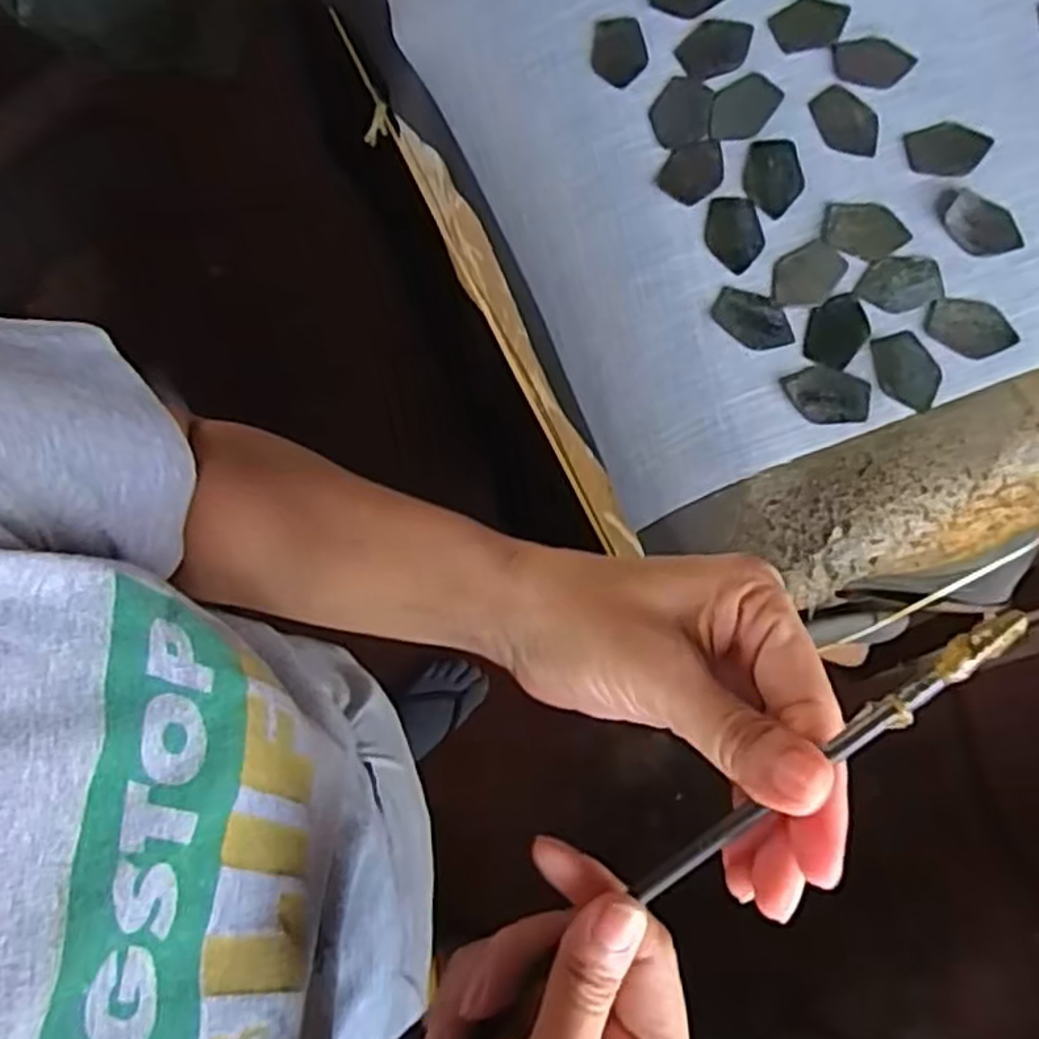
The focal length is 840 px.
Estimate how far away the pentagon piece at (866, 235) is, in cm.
55.8
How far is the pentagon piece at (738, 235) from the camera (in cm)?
56.3
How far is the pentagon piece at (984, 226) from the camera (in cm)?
54.9
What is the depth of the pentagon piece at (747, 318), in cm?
54.9
